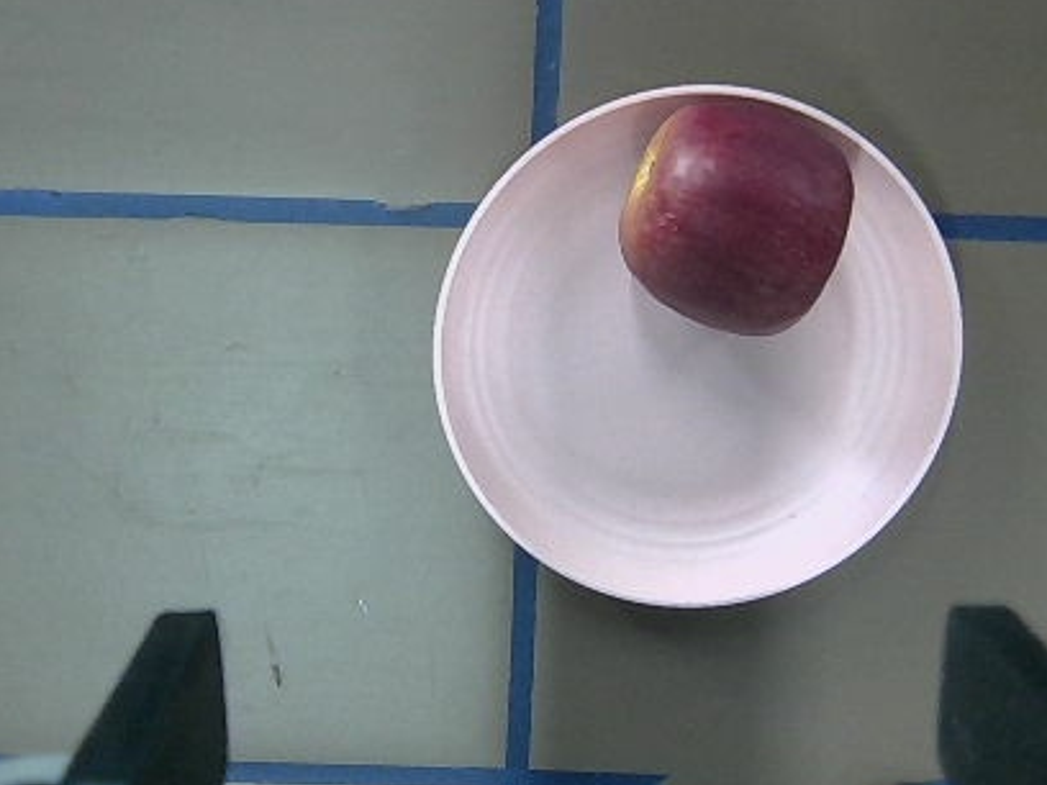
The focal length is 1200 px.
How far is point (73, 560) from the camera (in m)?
0.495
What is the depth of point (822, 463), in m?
0.474
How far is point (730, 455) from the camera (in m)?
0.477
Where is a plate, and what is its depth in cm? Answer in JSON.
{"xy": [673, 463], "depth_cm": 47.8}
